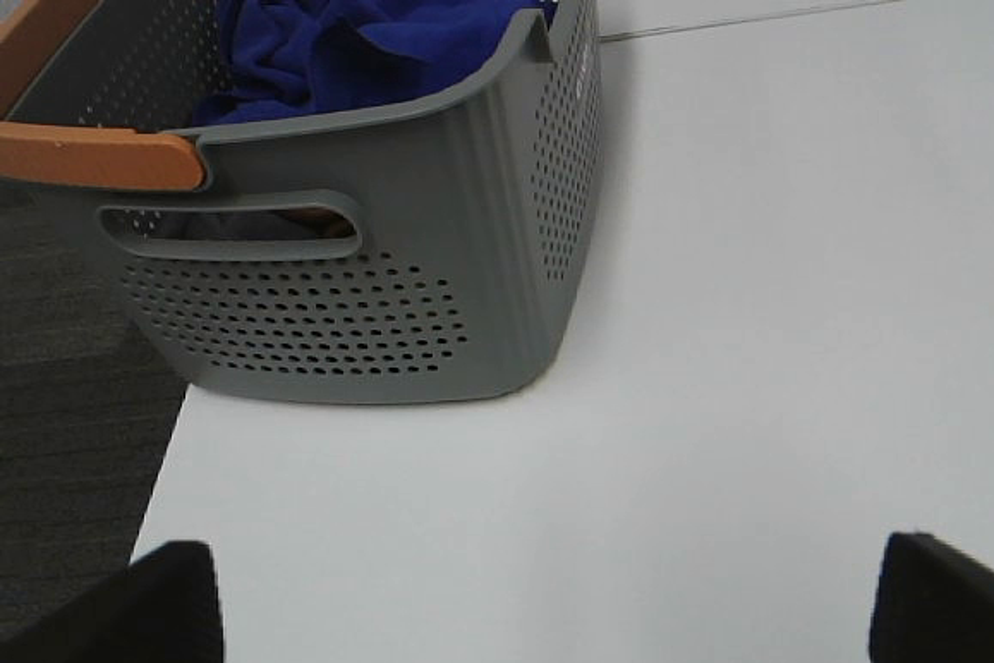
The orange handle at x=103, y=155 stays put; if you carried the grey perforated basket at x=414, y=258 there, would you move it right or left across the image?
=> Left.
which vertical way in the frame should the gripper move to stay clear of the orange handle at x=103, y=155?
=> Down.
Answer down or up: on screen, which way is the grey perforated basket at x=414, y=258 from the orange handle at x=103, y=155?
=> Down.
